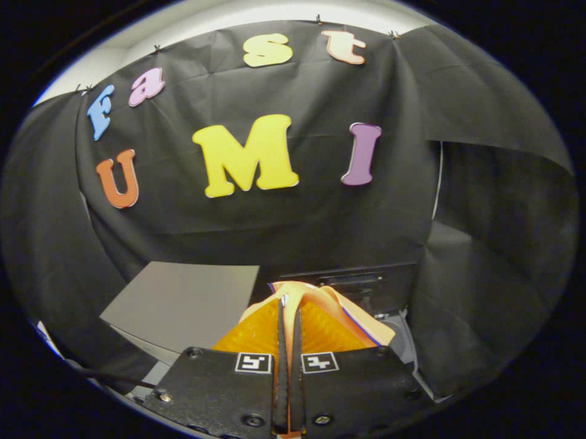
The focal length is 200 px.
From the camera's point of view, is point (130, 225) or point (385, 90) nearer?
point (385, 90)

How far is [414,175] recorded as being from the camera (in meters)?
0.687

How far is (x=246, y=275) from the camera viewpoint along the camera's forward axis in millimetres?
485

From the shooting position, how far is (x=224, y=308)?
357 millimetres

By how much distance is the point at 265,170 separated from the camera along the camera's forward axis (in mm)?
694

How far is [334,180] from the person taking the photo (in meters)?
0.729

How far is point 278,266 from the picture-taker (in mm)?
870

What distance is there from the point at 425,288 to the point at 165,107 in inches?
58.99

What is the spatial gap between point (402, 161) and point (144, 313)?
3.295ft

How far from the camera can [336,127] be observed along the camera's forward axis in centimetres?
63.2

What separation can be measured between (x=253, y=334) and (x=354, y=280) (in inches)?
15.28

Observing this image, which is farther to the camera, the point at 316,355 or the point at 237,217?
the point at 237,217

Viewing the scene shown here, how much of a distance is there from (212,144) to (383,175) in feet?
2.228

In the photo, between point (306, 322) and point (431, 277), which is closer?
point (306, 322)

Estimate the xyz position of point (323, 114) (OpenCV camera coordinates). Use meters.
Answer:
(0.110, -0.437, 0.608)

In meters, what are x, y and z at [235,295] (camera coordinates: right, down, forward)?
(-0.131, 0.198, 0.403)

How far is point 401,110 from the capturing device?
56.8 centimetres
